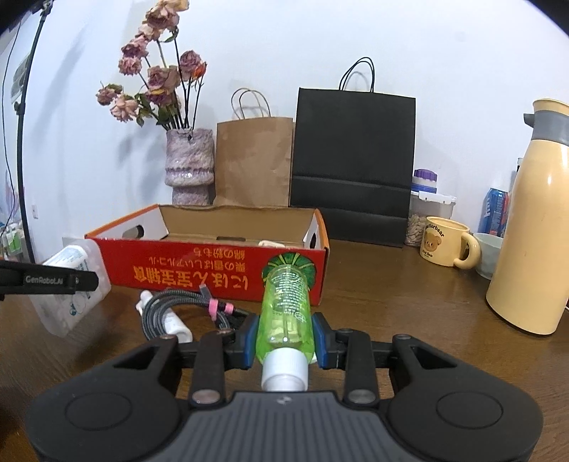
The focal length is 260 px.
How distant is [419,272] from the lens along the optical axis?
0.418m

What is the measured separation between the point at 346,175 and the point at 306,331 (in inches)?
18.48

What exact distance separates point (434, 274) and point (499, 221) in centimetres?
32.5

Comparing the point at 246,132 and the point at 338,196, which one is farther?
the point at 246,132

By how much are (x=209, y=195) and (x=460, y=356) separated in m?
0.678

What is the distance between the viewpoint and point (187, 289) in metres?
0.313

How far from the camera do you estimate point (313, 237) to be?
1.369 feet

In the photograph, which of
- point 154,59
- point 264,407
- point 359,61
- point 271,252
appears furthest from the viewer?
point 154,59

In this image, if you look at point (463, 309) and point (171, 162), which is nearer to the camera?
point (463, 309)

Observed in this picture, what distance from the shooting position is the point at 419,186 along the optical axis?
1.653 feet

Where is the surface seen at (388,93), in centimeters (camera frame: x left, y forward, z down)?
(-25.9, 53.4, -41.0)

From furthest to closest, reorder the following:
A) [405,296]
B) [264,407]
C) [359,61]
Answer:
[359,61] > [405,296] > [264,407]

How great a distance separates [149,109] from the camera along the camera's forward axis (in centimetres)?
56.6

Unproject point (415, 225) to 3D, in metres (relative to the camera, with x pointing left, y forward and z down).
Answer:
(-0.287, 0.533, -0.069)

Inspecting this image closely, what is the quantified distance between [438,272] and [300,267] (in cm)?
29.2

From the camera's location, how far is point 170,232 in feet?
1.744

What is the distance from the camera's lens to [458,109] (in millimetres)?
496

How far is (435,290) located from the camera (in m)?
0.358

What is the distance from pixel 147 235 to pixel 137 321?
256mm

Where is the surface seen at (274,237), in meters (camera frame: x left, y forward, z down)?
(0.022, 0.521, -0.038)

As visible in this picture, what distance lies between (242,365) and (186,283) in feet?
0.791

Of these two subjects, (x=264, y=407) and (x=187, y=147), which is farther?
(x=187, y=147)

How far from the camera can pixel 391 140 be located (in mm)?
478
